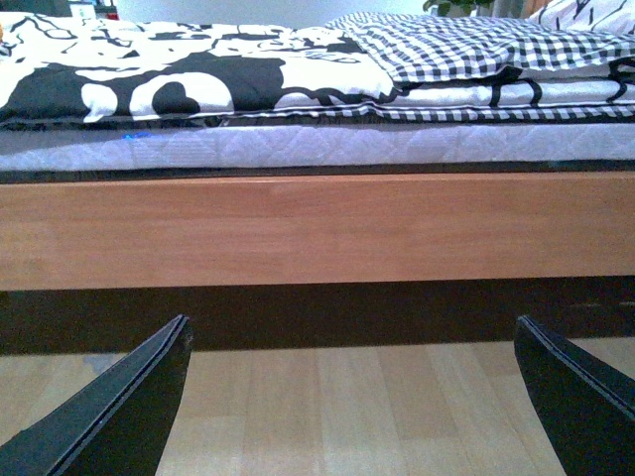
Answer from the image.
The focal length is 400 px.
At what distance from the camera does the quilted white mattress at pixel 299,148 appear? Report lengths in centimetres.
51.4 centimeters
I want to know how far the spot at 153,141 is from the quilted white mattress at pixel 299,148. Report lengths in centimetres.
18.4 centimeters
Using depth, how far is the spot at 615,409 from the spot at 177,390? Report lengths in centimetres.
8.9 centimeters
Is the spot at 132,419 more than 12 centimeters from where the picture was taken? True or false?
false
Estimate the distance that separates the spot at 363,146 and the spot at 571,450. Report lengths in centimetres.
47.3 centimeters
Say how far the spot at 407,151 is from the spot at 132,419. Report lengths in centimetres.
50.7 centimeters
Estimate the camera's range to the spot at 615,409. Report lengths in centimetres.
7.0 centimeters
